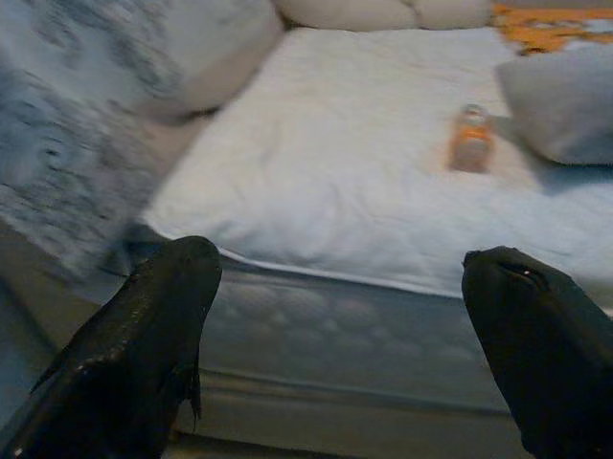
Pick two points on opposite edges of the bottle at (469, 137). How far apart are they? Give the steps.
Physical size ≈ 5.3 cm
Edges: (453, 135), (492, 142)
Apparent size = √((492 − 453)² + (142 − 135)²) = 40 px
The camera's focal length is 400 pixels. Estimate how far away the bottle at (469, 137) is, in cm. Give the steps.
Distance = focal length × physical size ÷ apparent size = 400 × 5.3 ÷ 40 = 53.0 cm
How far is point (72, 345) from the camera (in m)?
0.060
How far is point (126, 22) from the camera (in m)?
0.544
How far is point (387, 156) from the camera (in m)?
0.607
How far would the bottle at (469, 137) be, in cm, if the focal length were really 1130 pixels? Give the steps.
Distance = focal length × physical size ÷ apparent size = 1130 × 5.3 ÷ 40 = 149.7 cm
